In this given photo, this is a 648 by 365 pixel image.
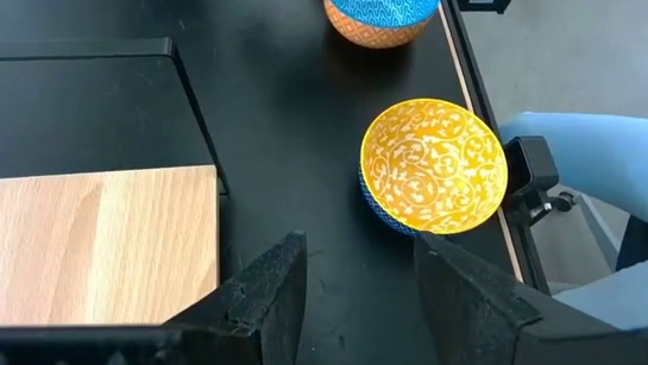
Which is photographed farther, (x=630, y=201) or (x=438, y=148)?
(x=630, y=201)

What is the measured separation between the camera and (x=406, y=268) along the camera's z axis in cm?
33.6

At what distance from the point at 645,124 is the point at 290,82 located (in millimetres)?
628

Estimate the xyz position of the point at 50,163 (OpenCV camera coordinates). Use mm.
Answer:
(-246, -17, 345)

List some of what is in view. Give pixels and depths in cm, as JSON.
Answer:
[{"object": "table", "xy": [312, 117], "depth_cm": 38.6}]

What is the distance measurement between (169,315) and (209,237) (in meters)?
0.060

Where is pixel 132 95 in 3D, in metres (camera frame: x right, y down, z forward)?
(-0.189, -0.086, 0.379)

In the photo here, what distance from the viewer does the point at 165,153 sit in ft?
1.174

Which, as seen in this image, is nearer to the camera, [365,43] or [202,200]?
[202,200]

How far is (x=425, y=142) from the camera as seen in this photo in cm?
36.0

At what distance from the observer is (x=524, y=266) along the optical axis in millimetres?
343

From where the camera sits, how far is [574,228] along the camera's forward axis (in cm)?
121.1

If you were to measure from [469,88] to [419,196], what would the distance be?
0.501 ft

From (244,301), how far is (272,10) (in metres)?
0.434

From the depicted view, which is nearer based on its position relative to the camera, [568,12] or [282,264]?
[282,264]

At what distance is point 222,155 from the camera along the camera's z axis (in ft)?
1.188

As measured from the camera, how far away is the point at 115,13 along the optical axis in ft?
1.371

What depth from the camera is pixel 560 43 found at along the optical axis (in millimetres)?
1607
